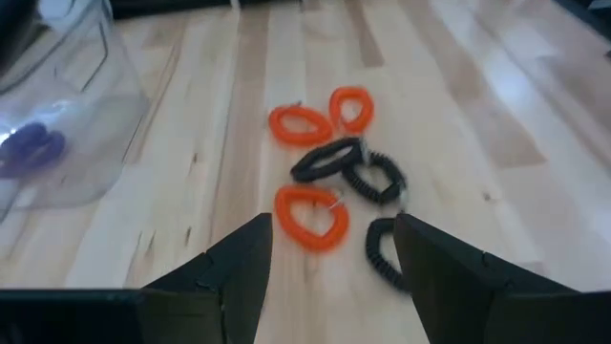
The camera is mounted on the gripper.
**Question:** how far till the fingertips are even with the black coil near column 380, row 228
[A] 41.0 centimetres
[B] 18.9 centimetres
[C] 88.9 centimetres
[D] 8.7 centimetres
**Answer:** D

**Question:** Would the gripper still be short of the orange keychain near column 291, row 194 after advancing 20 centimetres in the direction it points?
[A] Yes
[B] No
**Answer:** B

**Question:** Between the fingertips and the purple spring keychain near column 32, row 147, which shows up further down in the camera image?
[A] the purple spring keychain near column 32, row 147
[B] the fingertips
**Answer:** B

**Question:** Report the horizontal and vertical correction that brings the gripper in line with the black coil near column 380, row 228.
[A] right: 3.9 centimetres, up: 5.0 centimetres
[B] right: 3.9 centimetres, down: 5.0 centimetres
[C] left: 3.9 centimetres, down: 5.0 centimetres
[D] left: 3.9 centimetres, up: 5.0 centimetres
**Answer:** B

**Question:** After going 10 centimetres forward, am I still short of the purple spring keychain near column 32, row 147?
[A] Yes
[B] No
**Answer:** A

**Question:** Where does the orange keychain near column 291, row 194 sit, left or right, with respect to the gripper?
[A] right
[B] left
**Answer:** B

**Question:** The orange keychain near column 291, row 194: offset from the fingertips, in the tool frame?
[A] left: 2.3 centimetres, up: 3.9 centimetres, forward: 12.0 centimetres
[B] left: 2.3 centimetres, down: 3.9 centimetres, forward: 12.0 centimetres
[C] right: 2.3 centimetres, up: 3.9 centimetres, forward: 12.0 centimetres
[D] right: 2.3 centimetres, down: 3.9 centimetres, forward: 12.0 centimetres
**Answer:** B

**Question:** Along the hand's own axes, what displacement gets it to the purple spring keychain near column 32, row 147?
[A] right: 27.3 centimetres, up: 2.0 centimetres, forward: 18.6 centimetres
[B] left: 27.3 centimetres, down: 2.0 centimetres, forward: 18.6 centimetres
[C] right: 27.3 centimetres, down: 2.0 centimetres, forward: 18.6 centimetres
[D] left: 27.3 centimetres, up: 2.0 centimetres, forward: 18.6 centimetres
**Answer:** B

